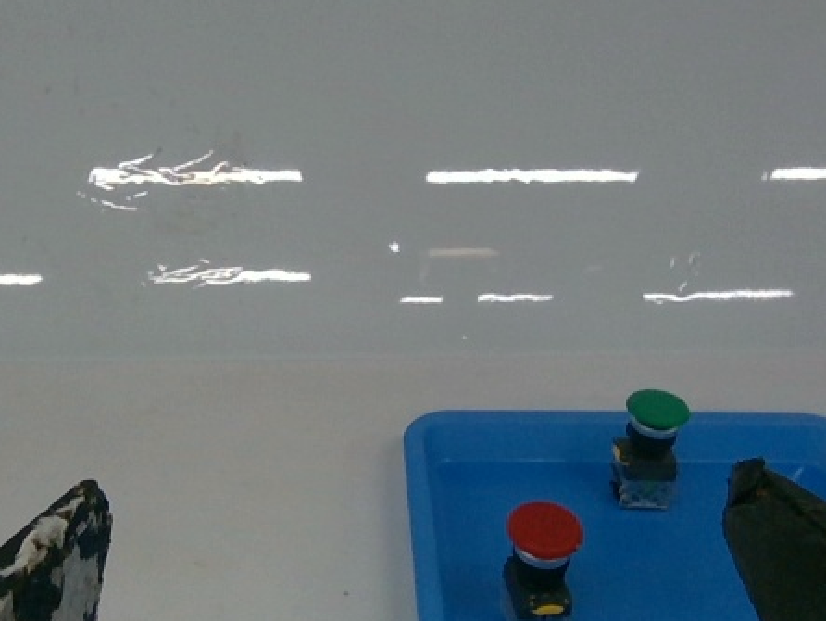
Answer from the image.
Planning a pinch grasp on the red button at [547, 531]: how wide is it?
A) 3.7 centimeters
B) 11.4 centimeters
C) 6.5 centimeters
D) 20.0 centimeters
A

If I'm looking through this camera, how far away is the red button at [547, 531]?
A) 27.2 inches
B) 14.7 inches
B

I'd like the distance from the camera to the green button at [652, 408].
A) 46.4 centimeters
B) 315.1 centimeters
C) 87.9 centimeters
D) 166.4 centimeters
A

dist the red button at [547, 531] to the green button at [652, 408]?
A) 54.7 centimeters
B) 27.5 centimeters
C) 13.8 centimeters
C

